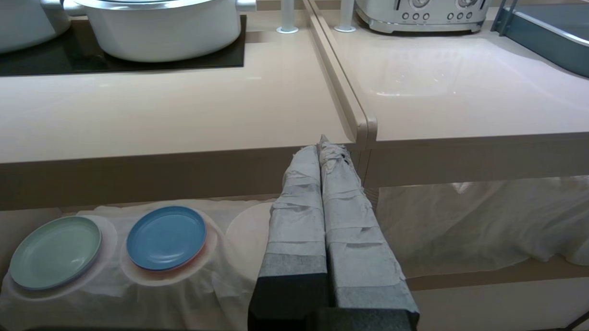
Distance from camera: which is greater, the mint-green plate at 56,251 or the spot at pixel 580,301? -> the spot at pixel 580,301
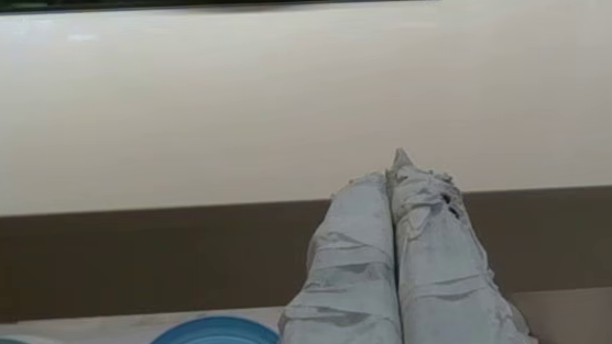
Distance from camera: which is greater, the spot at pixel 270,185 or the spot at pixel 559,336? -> the spot at pixel 559,336
